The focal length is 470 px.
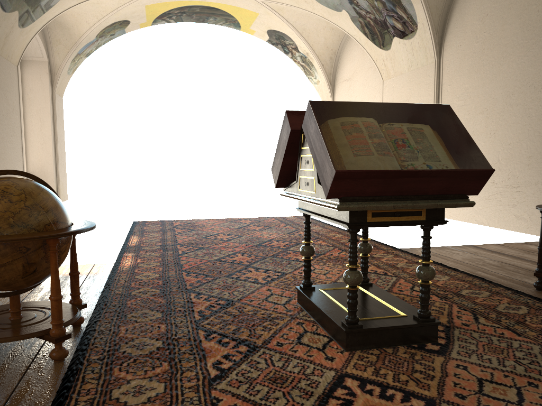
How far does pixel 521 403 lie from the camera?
284 cm

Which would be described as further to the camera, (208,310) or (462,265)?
(462,265)

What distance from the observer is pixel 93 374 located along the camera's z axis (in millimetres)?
3268

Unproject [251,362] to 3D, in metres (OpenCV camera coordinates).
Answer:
(-0.15, 1.11, 3.44)

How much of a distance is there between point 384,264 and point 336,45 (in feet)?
46.8

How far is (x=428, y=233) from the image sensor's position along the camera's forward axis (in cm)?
375

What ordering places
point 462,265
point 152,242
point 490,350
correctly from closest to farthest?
point 490,350
point 462,265
point 152,242

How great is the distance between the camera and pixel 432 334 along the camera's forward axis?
3797mm

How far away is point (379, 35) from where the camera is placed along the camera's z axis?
14.4 meters

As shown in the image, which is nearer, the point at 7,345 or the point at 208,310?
the point at 7,345

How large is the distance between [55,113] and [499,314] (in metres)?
17.4

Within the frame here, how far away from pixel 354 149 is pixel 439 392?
5.59ft

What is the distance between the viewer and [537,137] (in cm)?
940

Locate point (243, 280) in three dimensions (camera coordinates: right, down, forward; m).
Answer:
(-0.34, 0.86, 5.84)

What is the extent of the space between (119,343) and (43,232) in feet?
3.57

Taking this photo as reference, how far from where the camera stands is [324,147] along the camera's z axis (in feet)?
11.0

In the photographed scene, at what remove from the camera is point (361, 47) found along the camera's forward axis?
17.3 meters

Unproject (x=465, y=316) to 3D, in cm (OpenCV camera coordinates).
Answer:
(185, 99, 447)

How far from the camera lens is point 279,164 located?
4.62 m

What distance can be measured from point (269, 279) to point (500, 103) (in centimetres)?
752

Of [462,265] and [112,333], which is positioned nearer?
[112,333]

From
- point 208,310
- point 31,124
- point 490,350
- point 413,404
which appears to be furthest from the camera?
point 31,124

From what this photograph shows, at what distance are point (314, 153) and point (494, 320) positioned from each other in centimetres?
238
